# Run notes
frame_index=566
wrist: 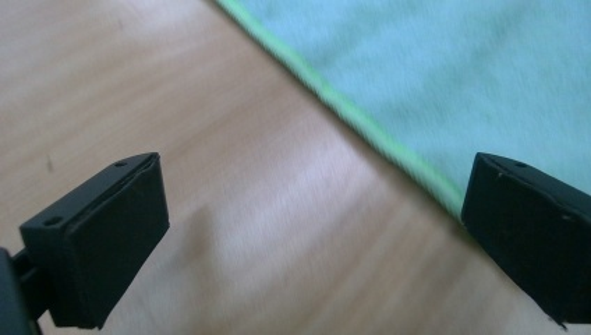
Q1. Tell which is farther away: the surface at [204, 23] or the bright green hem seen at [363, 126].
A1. the surface at [204, 23]

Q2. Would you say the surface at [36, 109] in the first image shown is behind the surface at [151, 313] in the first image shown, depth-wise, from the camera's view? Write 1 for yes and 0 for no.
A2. 1

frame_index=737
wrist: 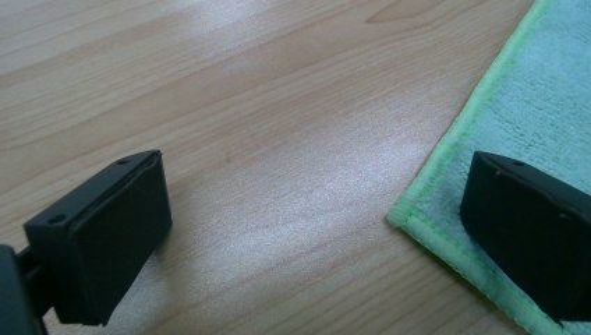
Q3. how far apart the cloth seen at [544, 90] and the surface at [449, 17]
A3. 5 centimetres

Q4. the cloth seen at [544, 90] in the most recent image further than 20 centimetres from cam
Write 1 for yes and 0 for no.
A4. 0

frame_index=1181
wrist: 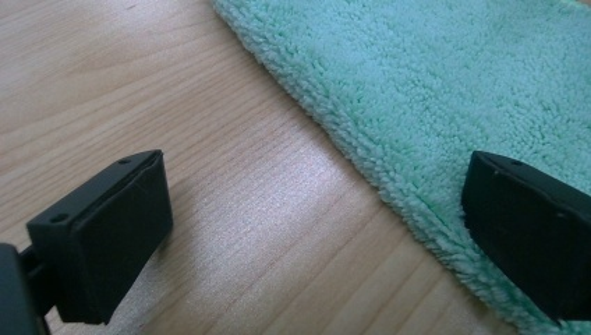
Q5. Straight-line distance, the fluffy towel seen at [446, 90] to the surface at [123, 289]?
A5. 11 centimetres

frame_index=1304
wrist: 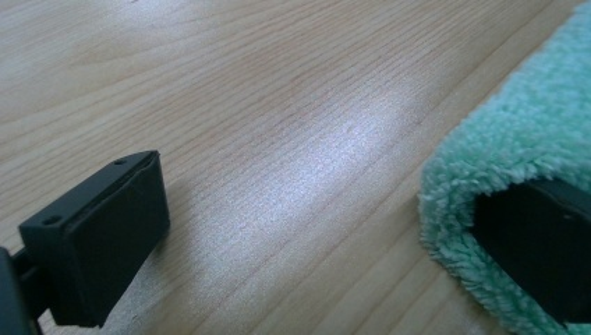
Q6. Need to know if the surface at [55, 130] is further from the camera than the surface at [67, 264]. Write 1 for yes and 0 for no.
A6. 1

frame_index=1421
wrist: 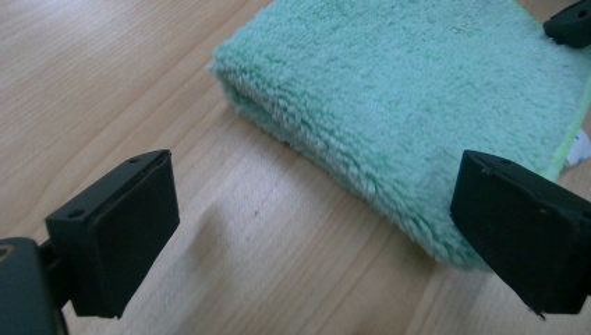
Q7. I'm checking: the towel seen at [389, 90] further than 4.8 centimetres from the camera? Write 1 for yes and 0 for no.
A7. 1

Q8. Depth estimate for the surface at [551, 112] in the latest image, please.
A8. 10 centimetres

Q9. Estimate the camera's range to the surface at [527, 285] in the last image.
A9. 7 centimetres

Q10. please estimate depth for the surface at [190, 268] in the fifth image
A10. 11 centimetres

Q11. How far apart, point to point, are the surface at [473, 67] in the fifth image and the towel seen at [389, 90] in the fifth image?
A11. 4 centimetres

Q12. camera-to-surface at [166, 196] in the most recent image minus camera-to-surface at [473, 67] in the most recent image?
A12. -3 centimetres

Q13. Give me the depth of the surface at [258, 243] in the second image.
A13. 9 centimetres

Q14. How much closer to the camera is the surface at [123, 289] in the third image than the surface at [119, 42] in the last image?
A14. 8 centimetres

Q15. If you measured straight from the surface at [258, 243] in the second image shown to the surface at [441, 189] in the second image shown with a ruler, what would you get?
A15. 6 centimetres

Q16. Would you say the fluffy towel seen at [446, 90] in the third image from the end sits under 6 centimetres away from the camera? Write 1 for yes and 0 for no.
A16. 0

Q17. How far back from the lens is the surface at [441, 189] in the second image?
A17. 9 centimetres

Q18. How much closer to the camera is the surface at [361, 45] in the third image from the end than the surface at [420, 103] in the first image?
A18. 3 centimetres

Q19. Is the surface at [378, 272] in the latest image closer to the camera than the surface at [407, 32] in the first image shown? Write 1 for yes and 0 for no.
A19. 1

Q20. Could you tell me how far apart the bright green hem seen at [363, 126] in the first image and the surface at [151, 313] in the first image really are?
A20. 11 centimetres

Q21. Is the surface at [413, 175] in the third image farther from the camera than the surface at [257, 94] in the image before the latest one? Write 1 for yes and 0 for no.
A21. 0

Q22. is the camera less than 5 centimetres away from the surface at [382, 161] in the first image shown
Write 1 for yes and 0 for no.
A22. 0

